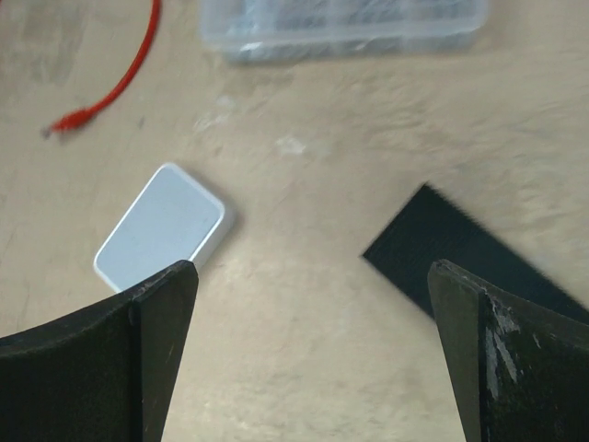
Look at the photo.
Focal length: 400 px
Give me the range from the camera to the point at (298, 294). Answer in inches. Answer in JSON. -> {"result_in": 11.6}
How far into the scene is the point at (121, 265), counting from the camera? Answer in inches. Answer in JSON. -> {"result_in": 12.4}
How far into the scene is the point at (250, 122), counting from the camera? Answer in inches. Answer in JSON. -> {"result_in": 12.7}
Between the point at (306, 82) and the point at (553, 299), which is at greater depth? Answer in JSON. -> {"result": "point at (306, 82)"}
How far away from the viewer does the point at (19, 346) sit? Answer in inches. Answer in JSON. -> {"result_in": 3.0}
What's the distance between the point at (305, 117) and the point at (306, 82)? Answer in inches. Answer in JSON. -> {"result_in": 1.1}
I'd like the distance from the camera to the point at (305, 117). Answer in inches. Answer in JSON. -> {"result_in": 12.3}
